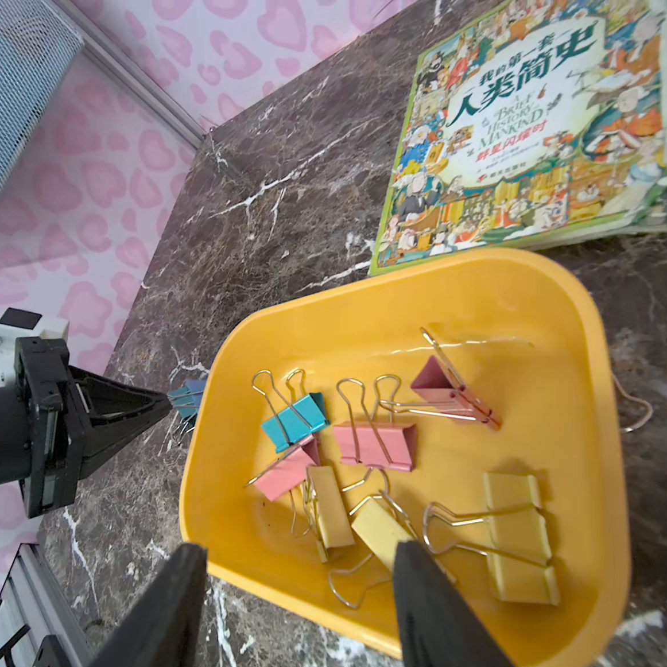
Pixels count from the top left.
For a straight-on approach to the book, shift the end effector 0.159 meters to the right and 0.082 meters up.
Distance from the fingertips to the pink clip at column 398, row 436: 0.147 meters.
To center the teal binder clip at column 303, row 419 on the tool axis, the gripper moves 0.006 meters to the right and 0.086 meters down.
